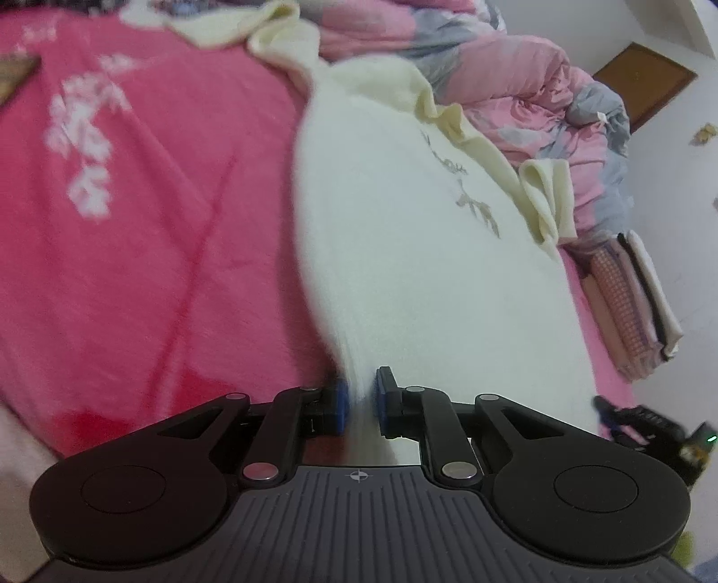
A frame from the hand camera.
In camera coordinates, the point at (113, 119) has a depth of 146 millimetres.
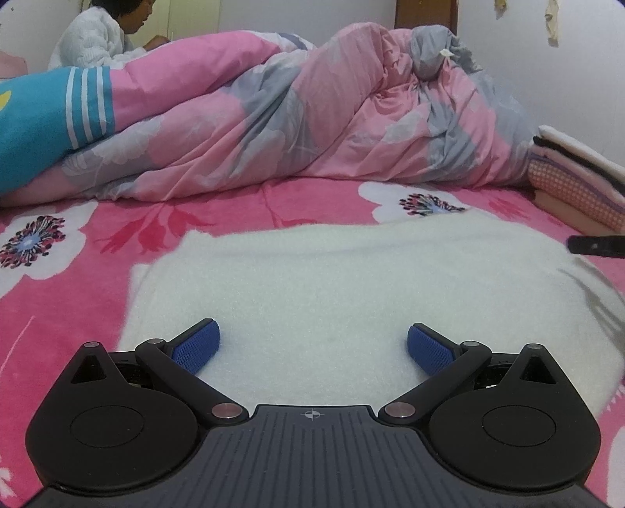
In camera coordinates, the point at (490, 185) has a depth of 603 millimetres.
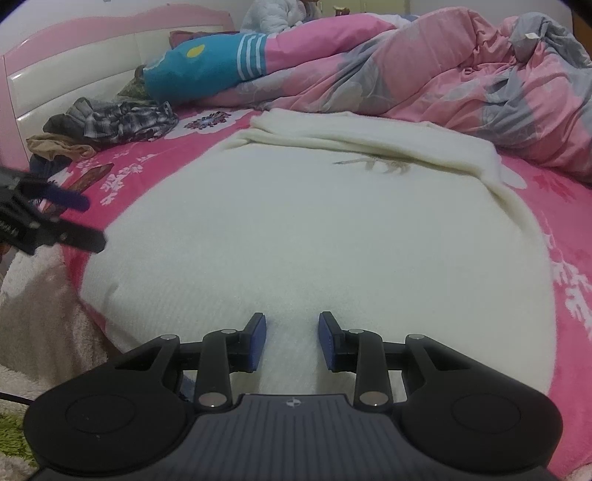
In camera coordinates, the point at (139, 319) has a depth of 180 millimetres.
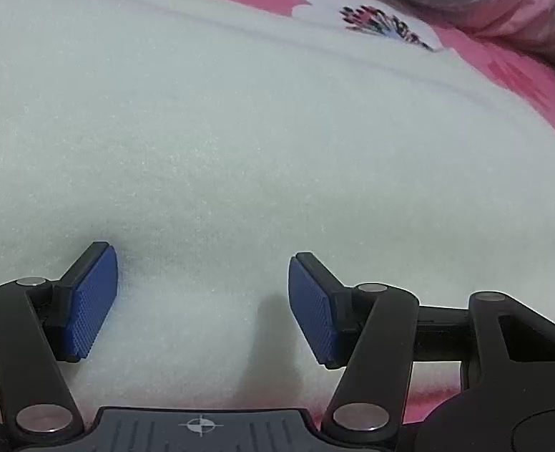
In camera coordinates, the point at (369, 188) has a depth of 214 millimetres.
